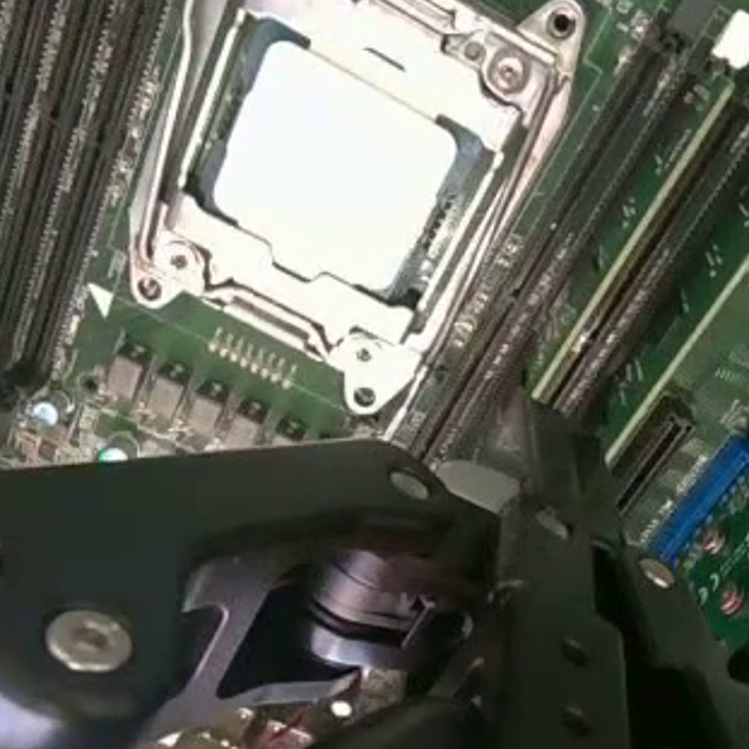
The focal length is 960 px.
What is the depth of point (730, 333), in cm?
22.2
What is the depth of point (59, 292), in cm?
22.1
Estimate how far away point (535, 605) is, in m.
0.103
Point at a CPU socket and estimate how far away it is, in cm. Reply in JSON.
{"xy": [357, 128], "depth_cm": 19.6}
